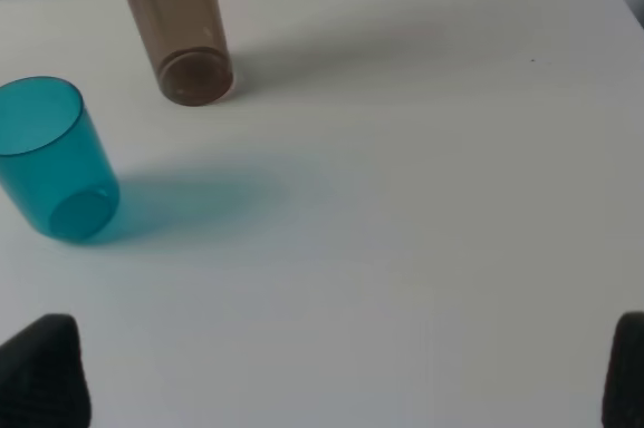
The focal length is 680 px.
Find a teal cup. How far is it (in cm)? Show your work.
Location: (44, 159)
Edges: (1, 87), (106, 225)
Size in the image = sqrt((106 - 1)^2 + (225 - 87)^2) = 173 px
Physical size ≈ 10.8 cm
Depth = focal length * physical size / size in the image = 680 * 10.8 / 173 = 42.5 cm
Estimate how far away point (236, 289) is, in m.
0.425
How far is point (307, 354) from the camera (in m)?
0.396
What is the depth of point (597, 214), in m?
0.452
